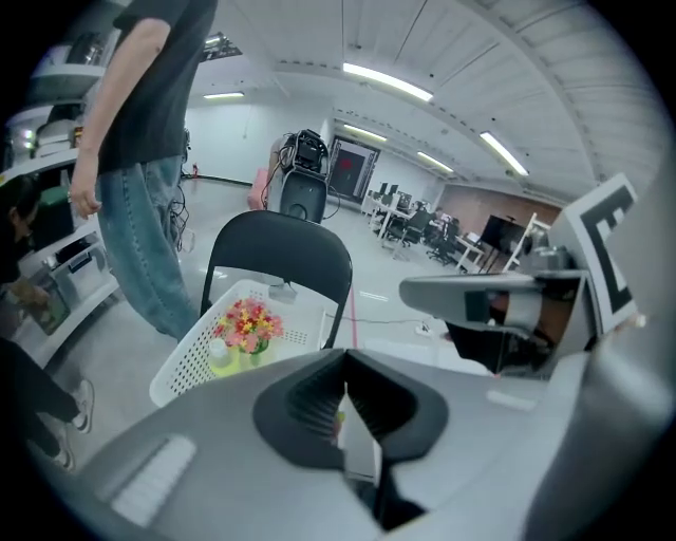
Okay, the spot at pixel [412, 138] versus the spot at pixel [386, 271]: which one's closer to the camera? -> spot at pixel [386, 271]
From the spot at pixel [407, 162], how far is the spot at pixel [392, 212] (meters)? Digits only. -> 3.28
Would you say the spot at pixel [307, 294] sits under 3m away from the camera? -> yes
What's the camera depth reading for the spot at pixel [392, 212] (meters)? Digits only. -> 3.10
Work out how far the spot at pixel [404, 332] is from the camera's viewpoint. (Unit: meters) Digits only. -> 1.29
